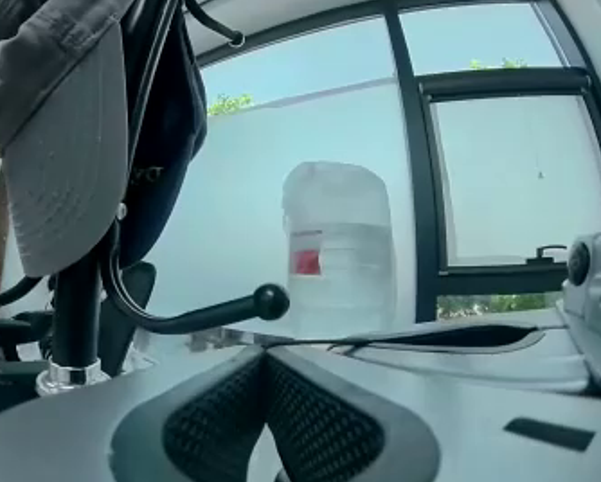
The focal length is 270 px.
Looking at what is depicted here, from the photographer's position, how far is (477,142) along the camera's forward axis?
1.01 metres

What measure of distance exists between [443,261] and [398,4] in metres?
1.37

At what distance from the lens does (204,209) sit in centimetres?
144.9

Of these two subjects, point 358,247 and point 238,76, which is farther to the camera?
point 238,76

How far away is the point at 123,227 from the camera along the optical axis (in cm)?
16.7

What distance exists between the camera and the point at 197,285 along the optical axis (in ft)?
4.61

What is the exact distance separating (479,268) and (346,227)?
69.9 cm

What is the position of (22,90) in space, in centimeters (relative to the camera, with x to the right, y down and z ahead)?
(-13.1, -7.0, 7.7)

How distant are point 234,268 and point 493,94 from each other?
4.800 feet

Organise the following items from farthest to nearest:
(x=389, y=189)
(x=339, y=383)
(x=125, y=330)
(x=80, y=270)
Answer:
(x=389, y=189), (x=125, y=330), (x=80, y=270), (x=339, y=383)

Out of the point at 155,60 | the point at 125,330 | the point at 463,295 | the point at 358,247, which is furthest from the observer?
the point at 463,295

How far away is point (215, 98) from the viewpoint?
61.39 inches

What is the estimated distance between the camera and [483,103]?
1.00 m

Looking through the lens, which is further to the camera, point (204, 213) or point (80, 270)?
point (204, 213)

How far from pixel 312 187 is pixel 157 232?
0.49 metres

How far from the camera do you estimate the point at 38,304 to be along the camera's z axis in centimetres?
149.4

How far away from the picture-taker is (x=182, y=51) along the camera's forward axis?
0.20 meters

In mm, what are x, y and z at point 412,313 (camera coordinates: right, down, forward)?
(425, 276, 999)

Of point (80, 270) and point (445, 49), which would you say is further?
point (445, 49)

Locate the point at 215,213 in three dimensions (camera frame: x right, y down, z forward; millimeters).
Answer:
(-466, -150, 1421)

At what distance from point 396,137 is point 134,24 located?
3.766 ft

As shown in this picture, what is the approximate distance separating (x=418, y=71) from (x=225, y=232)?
1249 mm

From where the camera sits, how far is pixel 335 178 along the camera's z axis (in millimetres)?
624
